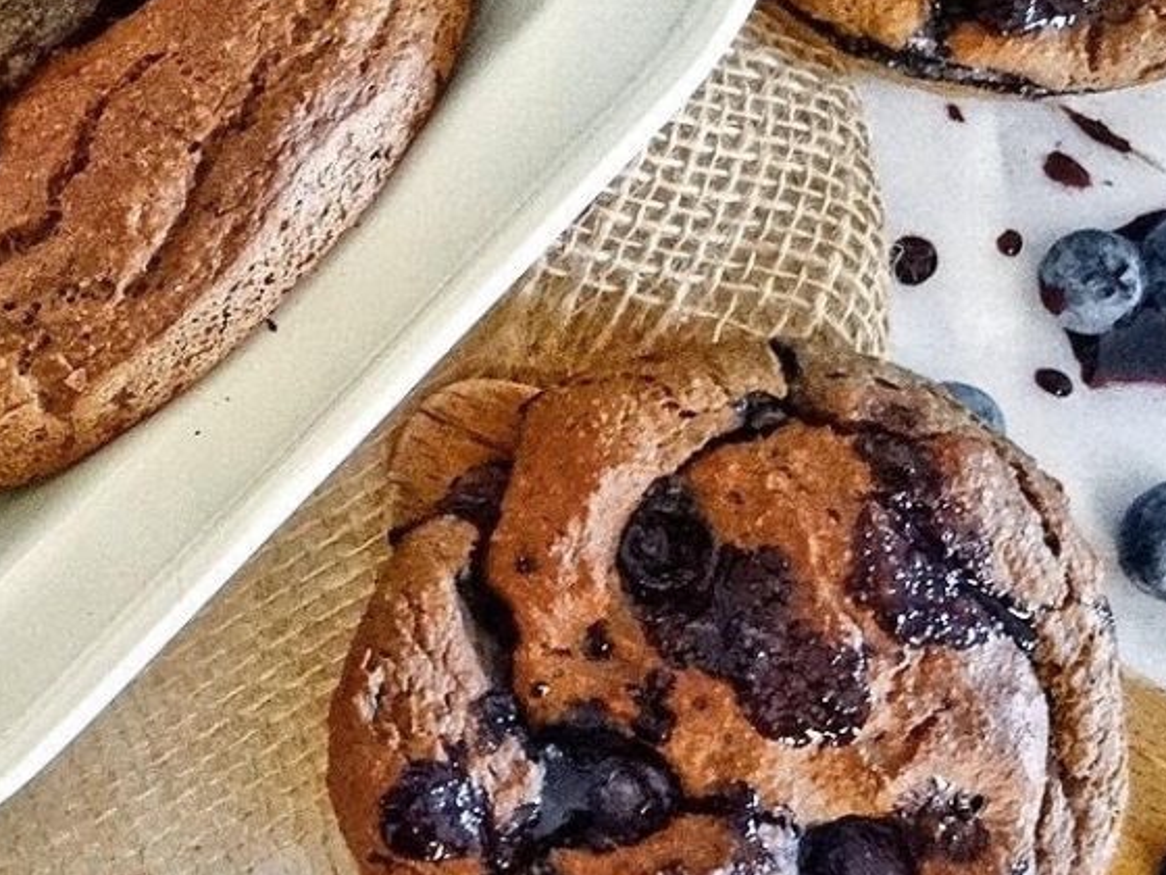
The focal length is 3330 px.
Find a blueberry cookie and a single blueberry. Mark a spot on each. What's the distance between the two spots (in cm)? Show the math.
Blueberry cookie: at (736, 730), depth ≈ 33.5 cm
Single blueberry: at (600, 790), depth ≈ 33.7 cm
Gap in the image plane ≈ 1.5 cm
Depth gap = 33.7 - 33.5 = 0.2 cm
Distance = √(gap in the image plane² + depth gap²) = √(1.5² + 0.2²) = 1.5 cm
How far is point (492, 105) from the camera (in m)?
0.314
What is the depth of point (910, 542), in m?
0.338
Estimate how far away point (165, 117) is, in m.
0.311
